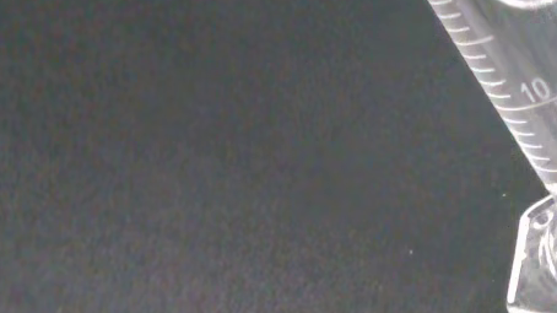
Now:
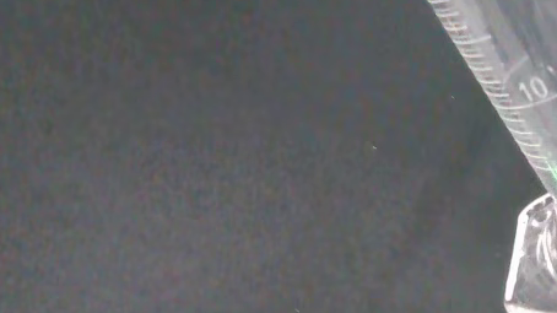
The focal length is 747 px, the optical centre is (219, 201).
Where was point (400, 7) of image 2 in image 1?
[435, 90]
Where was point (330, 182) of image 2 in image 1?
[358, 290]
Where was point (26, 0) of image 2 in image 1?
[14, 77]
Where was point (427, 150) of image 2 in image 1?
[474, 255]
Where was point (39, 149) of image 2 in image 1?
[21, 241]
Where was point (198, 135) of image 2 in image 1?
[202, 230]
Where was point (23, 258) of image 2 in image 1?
out of view
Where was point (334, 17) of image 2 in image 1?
[358, 100]
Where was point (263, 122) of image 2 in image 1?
[277, 216]
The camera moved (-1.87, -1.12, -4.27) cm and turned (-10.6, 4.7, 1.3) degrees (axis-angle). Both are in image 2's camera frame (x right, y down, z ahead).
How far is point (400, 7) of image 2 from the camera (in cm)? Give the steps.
In image 1: (435, 90)
Lens distortion: small
Without the rotation = (435, 90) rotated by (10.6, -4.7, -1.3) degrees = (374, -58)
Shift in y = -58 - 7 = -65 px
Pixels from centre = -58 - 201 = -259 px
Depth = (focal length · move down - pixels from centre · move ahead) / shift = (747 · (-1.12) - (-259) · (-4.27)) / (-65) = (-836.64 - 1105.93) / (-65) = -1942.57 / (-65) = 29.9 cm
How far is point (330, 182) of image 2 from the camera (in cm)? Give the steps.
In image 1: (358, 290)
Lens distortion: small
Without the rotation = (358, 290) rotated by (10.6, -4.7, -1.3) degrees = (295, 149)
Shift in x = 295 - 330 = -35 px
Pixels from centre = 295 - 219 = 76 px
Depth = (focal length · move right - pixels from centre · move ahead) / shift = (747 · (-1.87) - 76 · (-4.27)) / (-35) = (-1396.89 - (-324.52)) / (-35) = -1072.37 / (-35) = 30.6 cm
